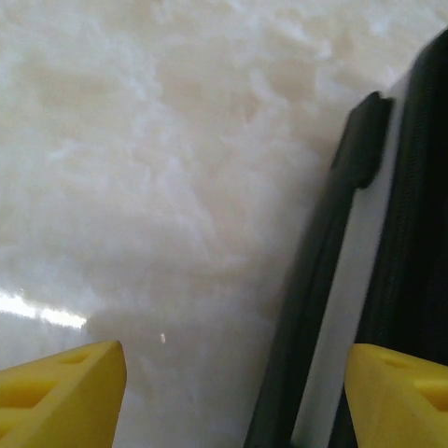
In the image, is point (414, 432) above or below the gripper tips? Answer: below
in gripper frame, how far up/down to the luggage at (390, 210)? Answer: 2.1 centimetres up
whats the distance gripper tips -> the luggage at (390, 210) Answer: 7.6 centimetres
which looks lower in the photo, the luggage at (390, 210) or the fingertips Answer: the fingertips
